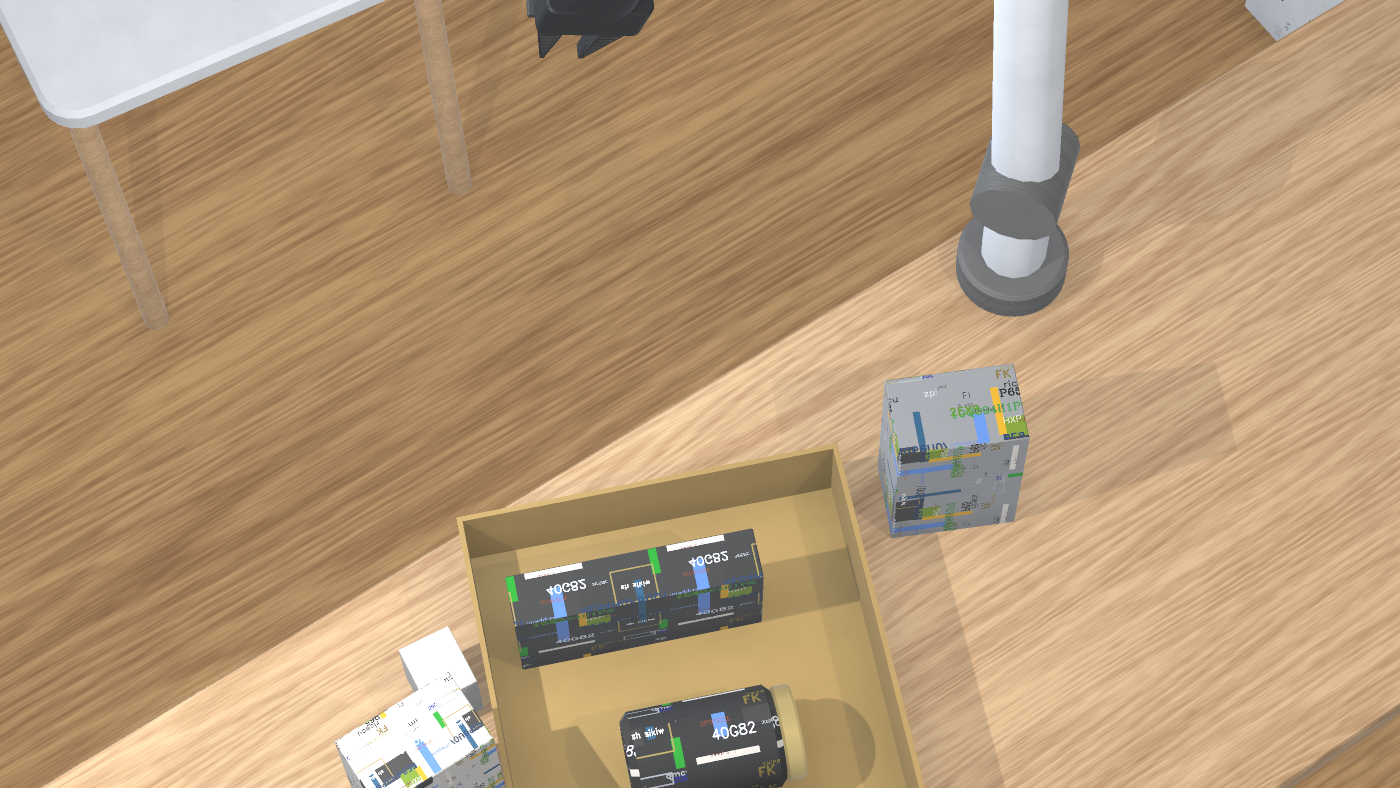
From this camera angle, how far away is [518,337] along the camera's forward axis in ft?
11.021

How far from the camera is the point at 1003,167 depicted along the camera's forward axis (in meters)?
2.280

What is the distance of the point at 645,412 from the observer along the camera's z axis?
10.872 ft

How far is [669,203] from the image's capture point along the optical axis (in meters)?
3.434

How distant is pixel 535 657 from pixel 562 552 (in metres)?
0.102

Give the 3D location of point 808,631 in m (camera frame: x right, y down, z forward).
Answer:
(0.084, 0.185, 2.317)

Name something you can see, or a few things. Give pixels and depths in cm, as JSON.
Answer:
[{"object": "jar", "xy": [716, 741], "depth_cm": 219.6}]

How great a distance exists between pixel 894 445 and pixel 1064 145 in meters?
0.277

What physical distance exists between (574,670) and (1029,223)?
1.624 feet

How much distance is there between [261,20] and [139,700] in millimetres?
739

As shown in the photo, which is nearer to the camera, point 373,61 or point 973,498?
point 973,498

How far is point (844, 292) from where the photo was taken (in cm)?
337.8

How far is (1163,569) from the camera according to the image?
233.8 cm

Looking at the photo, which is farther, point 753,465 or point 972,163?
point 972,163

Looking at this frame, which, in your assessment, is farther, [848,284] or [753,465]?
[848,284]

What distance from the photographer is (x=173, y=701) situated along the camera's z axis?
316.9cm

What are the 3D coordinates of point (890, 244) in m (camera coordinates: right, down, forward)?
(0.218, -0.171, 3.405)

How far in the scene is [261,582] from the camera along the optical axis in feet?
10.595
